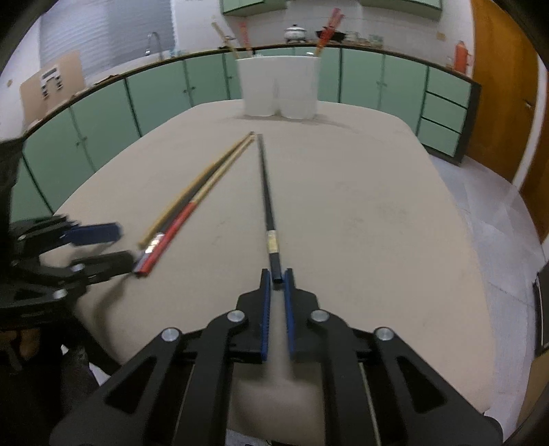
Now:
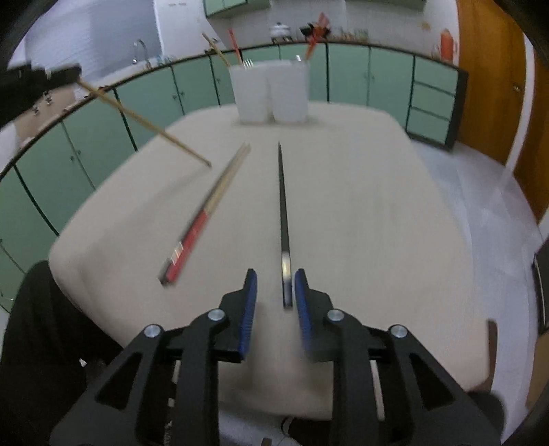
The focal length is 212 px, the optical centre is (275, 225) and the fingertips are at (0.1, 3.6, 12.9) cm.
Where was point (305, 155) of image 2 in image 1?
[309, 149]
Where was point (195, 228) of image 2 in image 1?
[179, 218]
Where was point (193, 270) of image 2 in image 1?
[171, 263]
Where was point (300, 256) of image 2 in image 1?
[293, 255]
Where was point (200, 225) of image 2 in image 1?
[184, 215]
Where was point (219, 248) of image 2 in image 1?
[201, 241]
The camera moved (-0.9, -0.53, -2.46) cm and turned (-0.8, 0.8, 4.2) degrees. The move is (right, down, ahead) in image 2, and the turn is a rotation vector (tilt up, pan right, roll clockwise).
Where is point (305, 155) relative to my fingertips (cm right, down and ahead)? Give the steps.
Same point in image 1: (309, 149)
Lens distortion: too large to triangulate
Estimated depth ≈ 28.1 cm
Right of the camera ≈ 4.1 cm
Down from the camera ≈ -9.7 cm
From the fingertips = (right, down, depth) - fingertips = (4.1, -9.7, 28.1) - (0.1, 3.6, 12.9) = (4.0, -13.3, 15.2) cm
Would the fingertips close on that exact spot? no
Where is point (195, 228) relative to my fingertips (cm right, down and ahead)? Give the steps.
Same point in image 1: (179, 218)
Lens distortion: too large to triangulate
Estimated depth ≈ 19.4 cm
Right of the camera ≈ -7.8 cm
Down from the camera ≈ 0.3 cm
From the fingertips = (right, down, depth) - fingertips = (-7.8, 0.3, 19.4) - (0.1, 3.6, 12.9) = (-7.9, -3.3, 6.5) cm
Would the fingertips close on that exact spot? no
